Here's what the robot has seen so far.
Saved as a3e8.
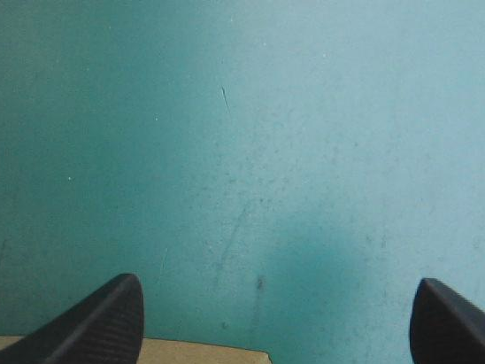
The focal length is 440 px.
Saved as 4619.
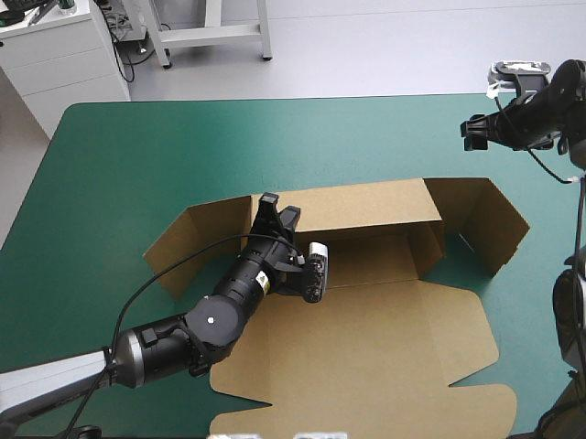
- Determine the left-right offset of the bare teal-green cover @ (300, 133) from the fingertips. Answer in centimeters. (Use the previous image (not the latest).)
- 1.8 cm right
